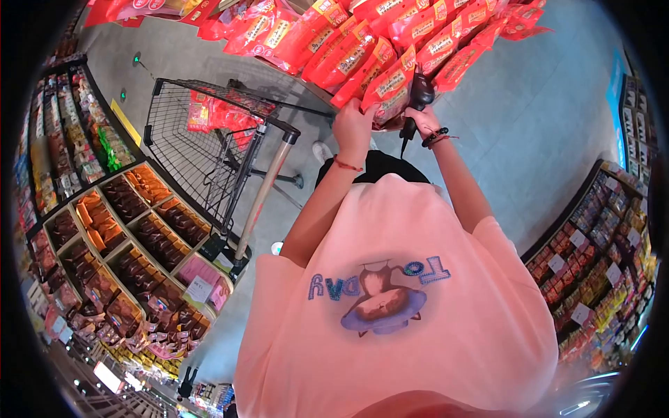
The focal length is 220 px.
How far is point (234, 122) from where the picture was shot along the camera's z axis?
2.727 feet

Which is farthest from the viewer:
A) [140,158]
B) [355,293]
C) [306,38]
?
[140,158]

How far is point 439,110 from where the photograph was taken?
113.9cm

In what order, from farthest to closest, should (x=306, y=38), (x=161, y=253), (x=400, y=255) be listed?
(x=161, y=253) → (x=306, y=38) → (x=400, y=255)

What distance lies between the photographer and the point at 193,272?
118.1 centimetres

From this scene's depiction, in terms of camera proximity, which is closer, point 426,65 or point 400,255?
point 400,255

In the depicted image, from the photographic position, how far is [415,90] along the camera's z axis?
391 millimetres

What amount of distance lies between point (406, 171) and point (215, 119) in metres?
0.889

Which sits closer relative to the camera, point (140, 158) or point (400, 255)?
point (400, 255)

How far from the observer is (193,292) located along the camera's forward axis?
1.072 m

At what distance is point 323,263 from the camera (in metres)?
0.257

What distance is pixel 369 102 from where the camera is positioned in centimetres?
35.4

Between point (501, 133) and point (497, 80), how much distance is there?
383mm

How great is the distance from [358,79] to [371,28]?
0.373ft

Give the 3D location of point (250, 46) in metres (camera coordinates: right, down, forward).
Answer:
(-0.203, -0.368, 0.351)

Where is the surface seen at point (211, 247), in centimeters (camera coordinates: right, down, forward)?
(-100.0, 30.1, 144.8)

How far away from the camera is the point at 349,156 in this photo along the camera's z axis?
363 mm

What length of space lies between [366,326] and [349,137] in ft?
0.956

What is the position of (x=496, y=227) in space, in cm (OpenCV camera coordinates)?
(20.8, 2.5, 23.0)

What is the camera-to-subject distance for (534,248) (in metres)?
1.388

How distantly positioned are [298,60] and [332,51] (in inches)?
2.79

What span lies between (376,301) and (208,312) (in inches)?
53.63

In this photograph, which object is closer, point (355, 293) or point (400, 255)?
point (355, 293)
